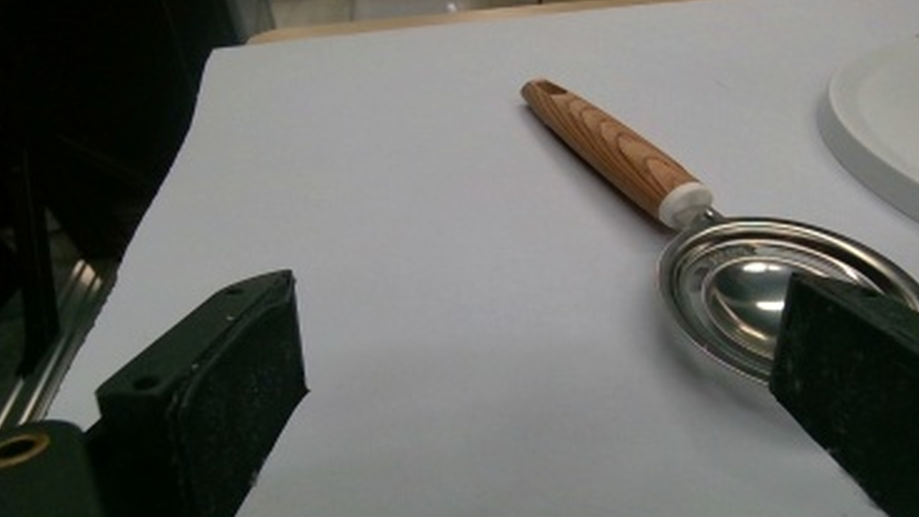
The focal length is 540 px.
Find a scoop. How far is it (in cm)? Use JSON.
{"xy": [730, 260], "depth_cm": 16.4}
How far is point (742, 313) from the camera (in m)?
0.152
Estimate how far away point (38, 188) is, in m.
1.072
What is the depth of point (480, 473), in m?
0.134
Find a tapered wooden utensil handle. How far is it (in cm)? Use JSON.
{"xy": [638, 168], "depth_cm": 19.6}
